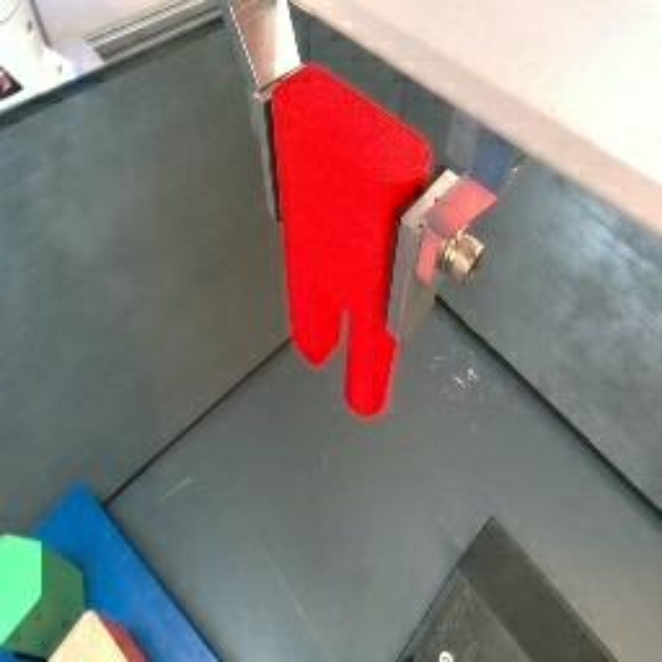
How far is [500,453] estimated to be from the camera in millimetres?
351

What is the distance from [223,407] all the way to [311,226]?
25.4 centimetres

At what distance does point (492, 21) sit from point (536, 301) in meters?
0.348

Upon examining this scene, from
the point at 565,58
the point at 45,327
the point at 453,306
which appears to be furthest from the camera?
the point at 453,306

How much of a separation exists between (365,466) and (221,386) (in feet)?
0.448

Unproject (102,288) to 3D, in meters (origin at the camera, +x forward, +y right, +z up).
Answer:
(0.303, -0.167, 0.024)

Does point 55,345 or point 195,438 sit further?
point 195,438

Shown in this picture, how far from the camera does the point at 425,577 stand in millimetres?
304

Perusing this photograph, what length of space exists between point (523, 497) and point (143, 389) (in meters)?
0.319

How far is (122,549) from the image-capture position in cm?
25.7

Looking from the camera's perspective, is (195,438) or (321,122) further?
(195,438)

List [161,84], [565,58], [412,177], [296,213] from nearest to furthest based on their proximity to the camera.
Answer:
[565,58]
[412,177]
[296,213]
[161,84]

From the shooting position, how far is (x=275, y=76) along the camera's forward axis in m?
0.126

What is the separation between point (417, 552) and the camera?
1.023ft

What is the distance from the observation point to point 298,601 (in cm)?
29.4

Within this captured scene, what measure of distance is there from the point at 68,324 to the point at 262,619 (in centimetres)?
21.4

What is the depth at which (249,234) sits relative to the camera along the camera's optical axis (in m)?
0.361

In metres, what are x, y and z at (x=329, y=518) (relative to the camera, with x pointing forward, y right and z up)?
(0.322, 0.005, -0.112)

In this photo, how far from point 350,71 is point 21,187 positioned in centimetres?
29.2

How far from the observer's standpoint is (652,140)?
0.185 feet

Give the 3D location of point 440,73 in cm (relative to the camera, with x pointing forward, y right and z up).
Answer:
(7.6, 2.2, 3.7)

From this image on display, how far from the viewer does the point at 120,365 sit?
31.3 cm

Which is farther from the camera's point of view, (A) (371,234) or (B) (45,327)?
(B) (45,327)
